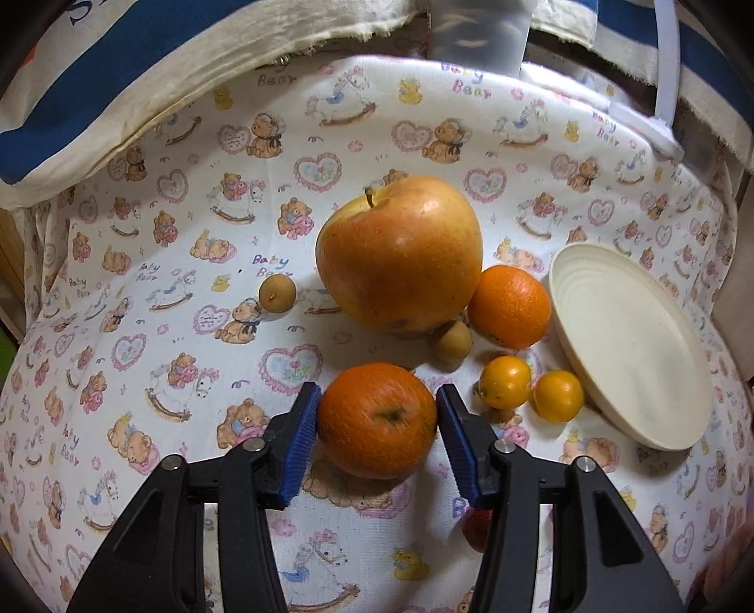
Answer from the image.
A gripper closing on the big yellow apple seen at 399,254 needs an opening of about 0.077 m.
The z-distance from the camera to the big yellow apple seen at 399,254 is 0.111 m.
